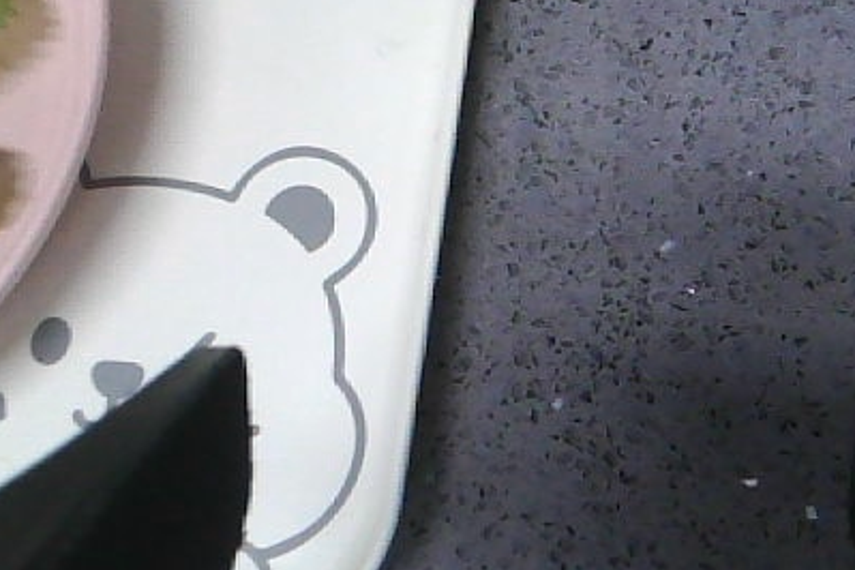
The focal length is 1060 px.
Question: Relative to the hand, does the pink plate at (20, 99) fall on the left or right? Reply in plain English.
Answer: The side of the gripper that the pink plate at (20, 99) is on is the left.

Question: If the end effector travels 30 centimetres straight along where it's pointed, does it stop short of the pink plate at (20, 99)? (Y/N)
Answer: N

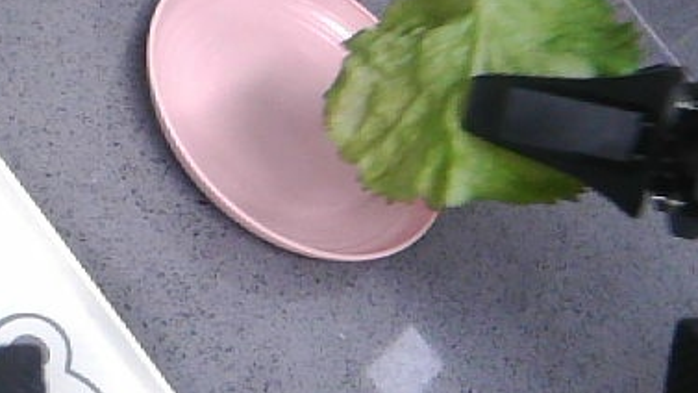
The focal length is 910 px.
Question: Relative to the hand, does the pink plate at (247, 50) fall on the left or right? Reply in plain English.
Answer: The side of the gripper that the pink plate at (247, 50) is on is the left.

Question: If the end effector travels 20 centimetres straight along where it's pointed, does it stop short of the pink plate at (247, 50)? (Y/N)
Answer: Y

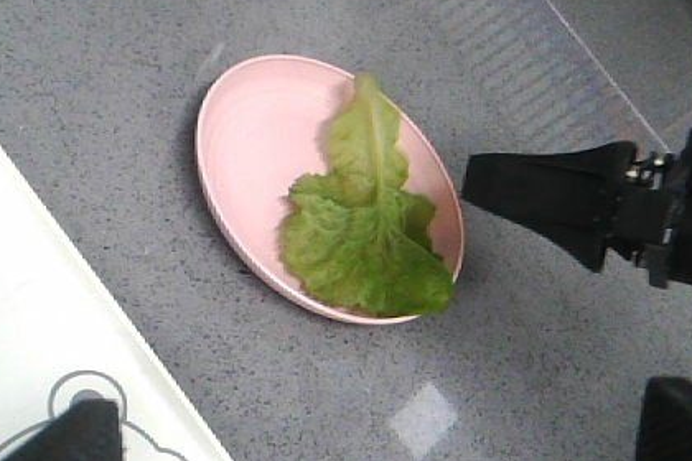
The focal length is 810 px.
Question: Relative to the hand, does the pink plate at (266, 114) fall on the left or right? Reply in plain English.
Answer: The side of the gripper that the pink plate at (266, 114) is on is the left.

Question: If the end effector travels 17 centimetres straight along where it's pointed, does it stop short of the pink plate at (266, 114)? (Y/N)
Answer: Y

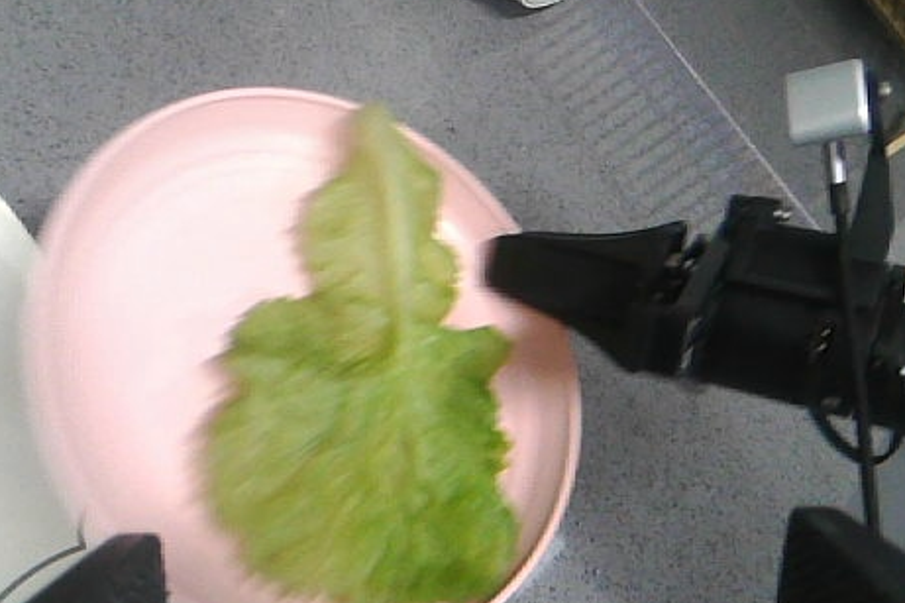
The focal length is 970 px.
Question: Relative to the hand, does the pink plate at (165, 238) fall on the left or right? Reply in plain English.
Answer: The side of the gripper that the pink plate at (165, 238) is on is the left.

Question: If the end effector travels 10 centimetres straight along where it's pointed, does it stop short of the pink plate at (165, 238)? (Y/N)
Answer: Y

